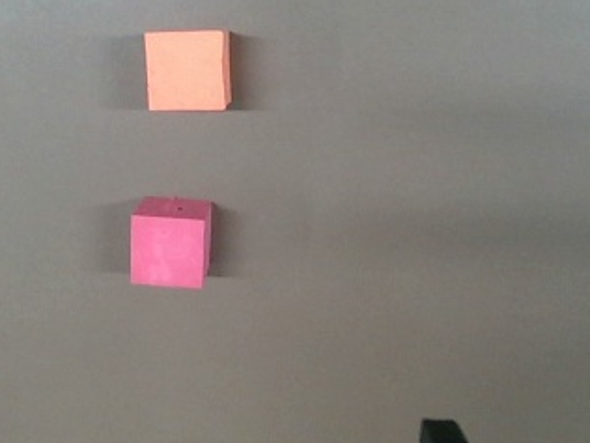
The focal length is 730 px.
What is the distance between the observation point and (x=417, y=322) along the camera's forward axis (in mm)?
669

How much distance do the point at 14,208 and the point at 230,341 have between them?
229 mm

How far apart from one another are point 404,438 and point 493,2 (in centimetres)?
40.3

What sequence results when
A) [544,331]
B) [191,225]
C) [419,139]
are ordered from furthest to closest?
[544,331]
[419,139]
[191,225]

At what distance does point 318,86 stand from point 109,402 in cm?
35.4

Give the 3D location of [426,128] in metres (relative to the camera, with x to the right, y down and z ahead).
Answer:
(0.111, -0.080, 0.621)

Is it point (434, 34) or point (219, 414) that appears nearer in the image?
point (434, 34)

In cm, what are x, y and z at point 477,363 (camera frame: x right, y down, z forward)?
(16.6, 13.0, 68.2)

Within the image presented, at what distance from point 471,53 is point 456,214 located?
5.45 inches

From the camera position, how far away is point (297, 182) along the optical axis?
631 mm

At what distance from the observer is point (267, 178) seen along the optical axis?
0.629 m

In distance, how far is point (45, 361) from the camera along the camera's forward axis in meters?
0.672

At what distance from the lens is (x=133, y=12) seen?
58.8 centimetres

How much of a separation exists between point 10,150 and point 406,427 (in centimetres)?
44.3

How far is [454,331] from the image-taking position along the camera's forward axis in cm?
67.3

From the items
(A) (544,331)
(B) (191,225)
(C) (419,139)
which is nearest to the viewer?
(B) (191,225)

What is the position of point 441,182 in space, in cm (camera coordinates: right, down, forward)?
(12.6, -3.5, 63.4)

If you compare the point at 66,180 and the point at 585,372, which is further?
the point at 585,372

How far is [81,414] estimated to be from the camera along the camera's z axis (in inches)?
27.09

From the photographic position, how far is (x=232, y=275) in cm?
65.3

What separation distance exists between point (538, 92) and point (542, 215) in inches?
4.25

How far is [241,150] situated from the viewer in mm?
622

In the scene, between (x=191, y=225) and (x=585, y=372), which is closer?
(x=191, y=225)
